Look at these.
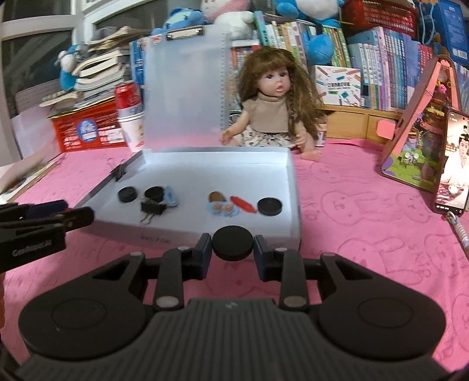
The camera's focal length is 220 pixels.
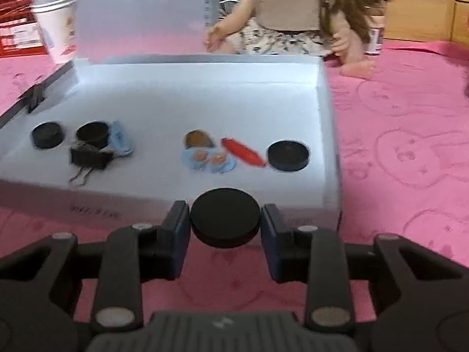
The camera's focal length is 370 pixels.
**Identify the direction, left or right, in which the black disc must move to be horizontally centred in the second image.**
right

